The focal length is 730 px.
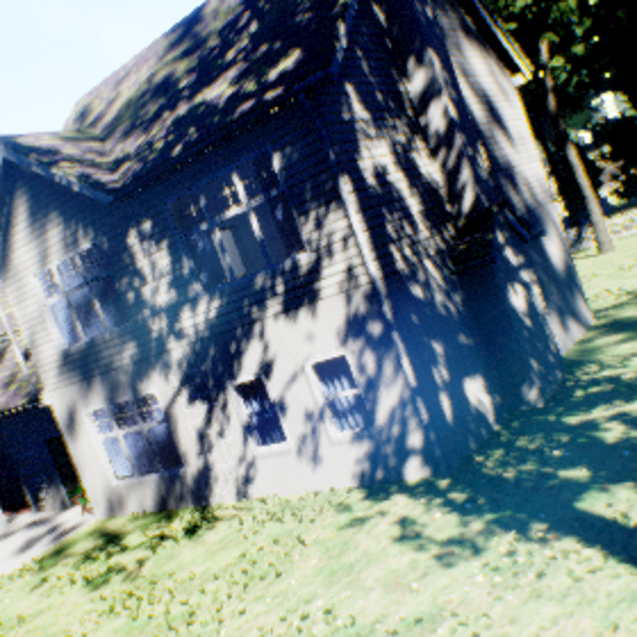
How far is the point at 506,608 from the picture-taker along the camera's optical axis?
7.76 metres

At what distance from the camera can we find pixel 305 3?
13789 millimetres

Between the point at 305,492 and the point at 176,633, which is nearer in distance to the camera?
the point at 176,633

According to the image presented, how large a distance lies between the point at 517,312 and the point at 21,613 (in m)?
11.2

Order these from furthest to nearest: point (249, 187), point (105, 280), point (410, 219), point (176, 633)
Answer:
point (249, 187)
point (105, 280)
point (410, 219)
point (176, 633)

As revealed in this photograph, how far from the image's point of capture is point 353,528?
37.7 ft

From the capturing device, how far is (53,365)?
17.6 meters

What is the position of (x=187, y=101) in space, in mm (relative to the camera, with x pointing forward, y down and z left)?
(14951, -4433, 2743)

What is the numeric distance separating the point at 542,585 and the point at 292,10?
1102 centimetres

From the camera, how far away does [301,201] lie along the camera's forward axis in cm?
1269

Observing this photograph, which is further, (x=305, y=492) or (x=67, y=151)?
(x=67, y=151)

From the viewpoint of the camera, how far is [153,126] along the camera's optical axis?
1546 cm

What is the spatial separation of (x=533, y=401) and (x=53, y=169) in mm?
10836

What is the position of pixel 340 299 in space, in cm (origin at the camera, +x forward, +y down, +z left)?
(1277, -32, -32)

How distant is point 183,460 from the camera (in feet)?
52.2

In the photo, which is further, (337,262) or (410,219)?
(410,219)

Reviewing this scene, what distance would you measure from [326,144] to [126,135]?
21.0ft

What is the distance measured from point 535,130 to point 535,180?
28550mm

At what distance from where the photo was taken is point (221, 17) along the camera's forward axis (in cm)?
1699

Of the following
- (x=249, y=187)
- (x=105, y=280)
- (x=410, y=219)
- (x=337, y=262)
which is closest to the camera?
(x=337, y=262)

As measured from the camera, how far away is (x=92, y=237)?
1568 cm

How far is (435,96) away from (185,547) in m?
10.0

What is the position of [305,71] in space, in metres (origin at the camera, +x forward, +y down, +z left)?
(11.87, -3.93, 0.26)
